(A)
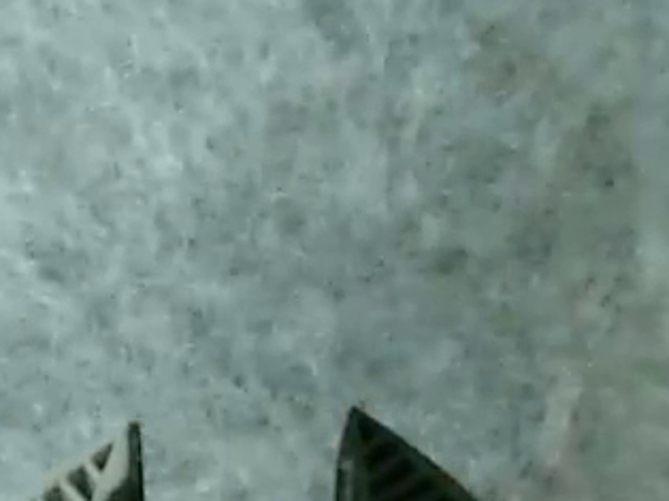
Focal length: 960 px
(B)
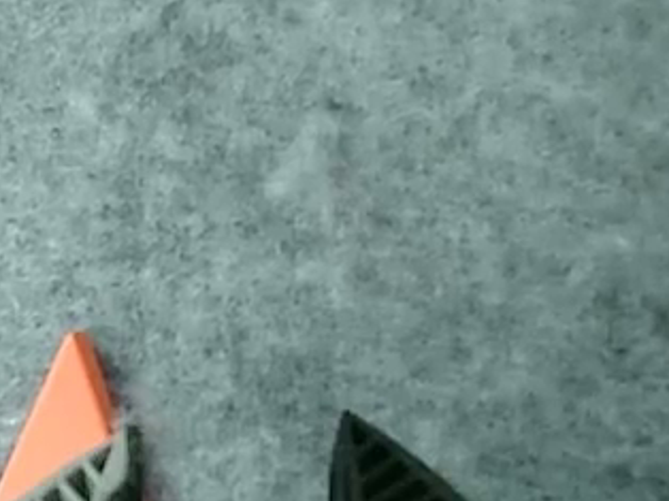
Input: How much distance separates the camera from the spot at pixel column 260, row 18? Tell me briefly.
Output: Approximately 16 cm.
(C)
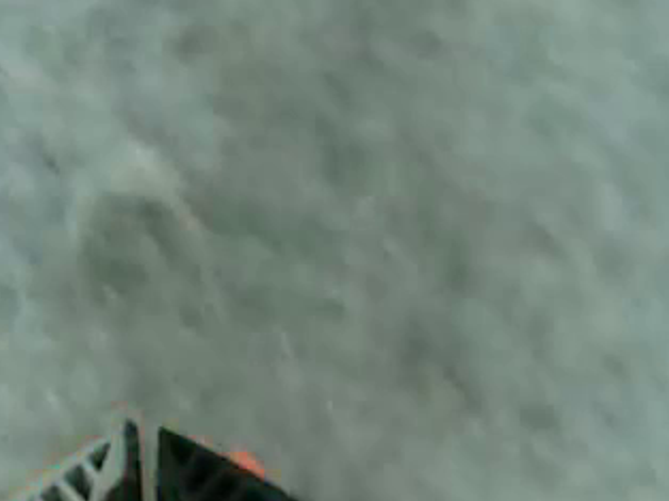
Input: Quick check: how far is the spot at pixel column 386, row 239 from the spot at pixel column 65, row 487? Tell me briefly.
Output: It's about 7 cm.
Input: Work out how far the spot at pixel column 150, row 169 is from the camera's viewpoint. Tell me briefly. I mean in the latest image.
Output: Its depth is about 15 cm.
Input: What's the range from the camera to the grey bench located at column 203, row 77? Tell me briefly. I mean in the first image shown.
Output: Close to 14 cm.
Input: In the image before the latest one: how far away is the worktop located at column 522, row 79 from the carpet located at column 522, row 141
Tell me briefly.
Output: Roughly 1 cm.
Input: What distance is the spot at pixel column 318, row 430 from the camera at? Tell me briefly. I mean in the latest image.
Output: 16 cm, roughly.
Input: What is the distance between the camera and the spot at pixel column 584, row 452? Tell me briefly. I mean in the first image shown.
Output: Approximately 15 cm.
